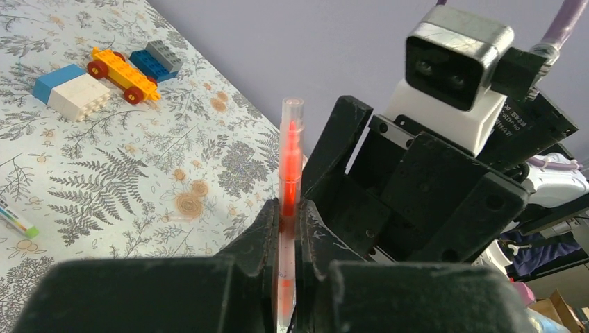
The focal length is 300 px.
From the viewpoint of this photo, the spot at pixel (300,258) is 79 mm away.
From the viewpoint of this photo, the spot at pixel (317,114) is 757 mm away.
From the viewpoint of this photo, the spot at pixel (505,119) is 200 mm away.
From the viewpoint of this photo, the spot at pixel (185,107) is 581 mm away.
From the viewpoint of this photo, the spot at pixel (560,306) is 2627 mm away.
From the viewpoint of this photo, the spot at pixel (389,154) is 188 mm away.
